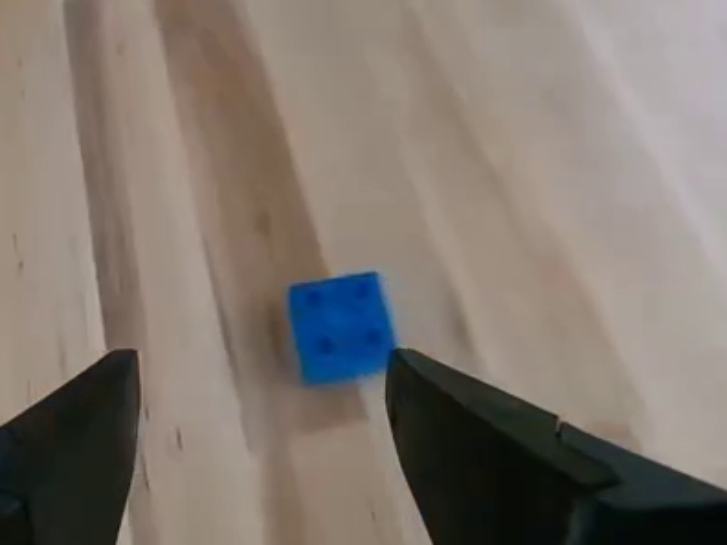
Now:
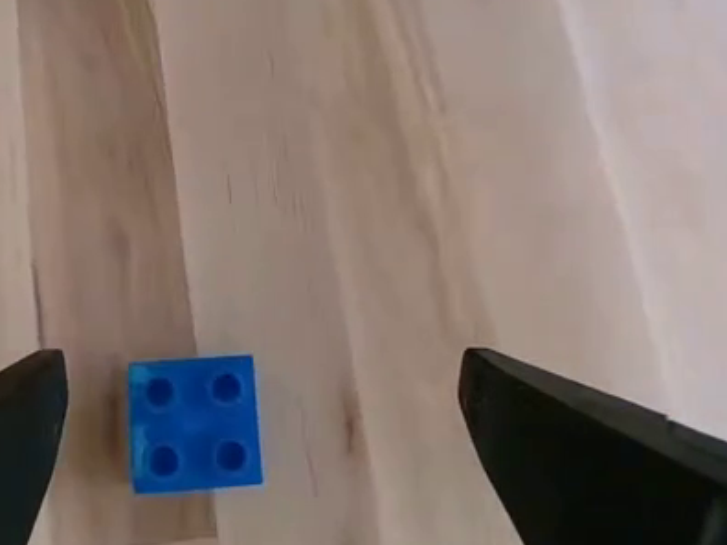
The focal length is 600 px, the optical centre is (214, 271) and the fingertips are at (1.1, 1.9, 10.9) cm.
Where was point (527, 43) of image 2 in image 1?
[551, 44]
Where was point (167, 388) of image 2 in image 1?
[319, 296]
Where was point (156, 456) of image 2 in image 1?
[317, 341]
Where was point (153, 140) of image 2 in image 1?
[278, 153]
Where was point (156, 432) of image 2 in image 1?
[315, 326]
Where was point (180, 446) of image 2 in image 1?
[334, 334]
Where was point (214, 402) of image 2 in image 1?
[354, 301]
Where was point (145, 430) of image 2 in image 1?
[306, 325]
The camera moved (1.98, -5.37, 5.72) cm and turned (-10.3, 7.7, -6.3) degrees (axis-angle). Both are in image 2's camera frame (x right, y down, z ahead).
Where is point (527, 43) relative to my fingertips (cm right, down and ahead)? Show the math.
In image 1: (551, 44)
Lens distortion: small
With the camera's turn undone = (551, 44) rotated by (10.3, -7.7, 6.3) degrees = (502, -32)
Shift in y = -32 - 43 = -75 px
Pixels from centre = -32 - 271 = -303 px
Depth = (focal length * move down - pixels from centre * move ahead) / shift = (600 * (-5.37) - (-303) * 5.72) / (-75) = (-3222 - (-1733.16)) / (-75) = -1488.84 / (-75) = 19.9 cm
Right of the camera ≈ 10.5 cm
Down from the camera ≈ -7.7 cm
From the fingertips = (right, down, depth) - fingertips = (10.5, -7.7, 19.9) - (1.1, 1.9, 10.9) = (9.4, -9.6, 9.0) cm
If I closed now, would that point be between the fingertips? no
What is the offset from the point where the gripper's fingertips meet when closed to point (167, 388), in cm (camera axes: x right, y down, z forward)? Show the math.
In image 1: (319, 296)
Lens distortion: small
With the camera's turn undone = (319, 296) rotated by (10.3, -7.7, 6.3) degrees = (240, 195)
Shift in y = 195 - 388 = -193 px
Pixels from centre = 195 - 271 = -76 px
Depth = (focal length * move down - pixels from centre * move ahead) / shift = (600 * (-5.37) - (-76) * 5.72) / (-193) = (-3222 - (-434.72)) / (-193) = -2787.28 / (-193) = 14.4 cm
Right of the camera = (x - centre x) * depth / focal length = (167 - 214) * 14.4 / 600 = -1.1 cm
Down from the camera = (y - centre y) * depth / focal length = (388 - 271) * 14.4 / 600 = 2.8 cm
From the fingertips = (right, down, depth) - fingertips = (-1.1, 2.8, 14.4) - (1.1, 1.9, 10.9) = (-2.2, 0.9, 3.5) cm
If I closed now, would that point be between the fingertips? no
